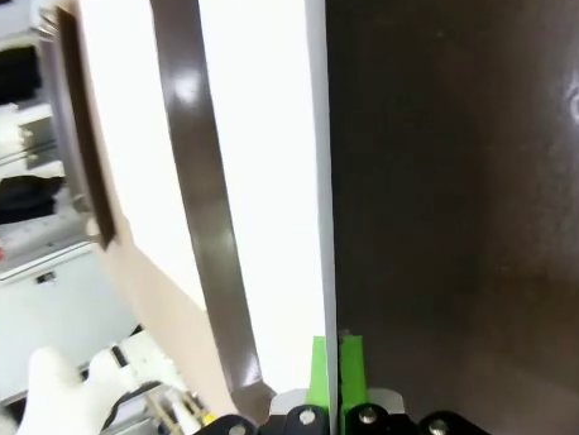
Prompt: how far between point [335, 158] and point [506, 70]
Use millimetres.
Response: 88

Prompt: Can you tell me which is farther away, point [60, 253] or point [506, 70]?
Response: point [60, 253]

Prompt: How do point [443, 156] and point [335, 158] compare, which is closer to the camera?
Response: point [443, 156]

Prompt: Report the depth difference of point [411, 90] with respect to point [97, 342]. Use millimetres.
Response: -4414

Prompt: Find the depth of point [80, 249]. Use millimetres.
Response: 4221

